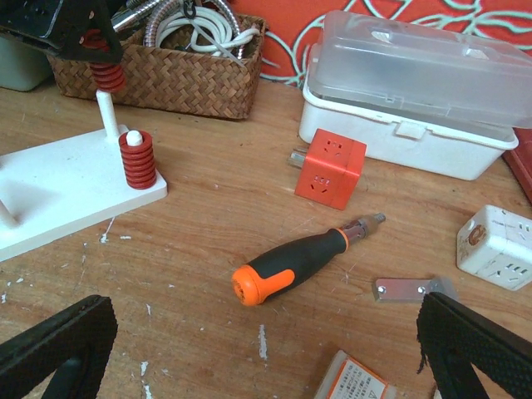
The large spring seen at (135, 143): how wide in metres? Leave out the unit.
0.028

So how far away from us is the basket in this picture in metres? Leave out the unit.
0.399

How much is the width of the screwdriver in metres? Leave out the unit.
0.032

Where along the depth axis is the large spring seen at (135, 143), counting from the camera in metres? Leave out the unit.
0.292

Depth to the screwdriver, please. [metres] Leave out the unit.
0.268

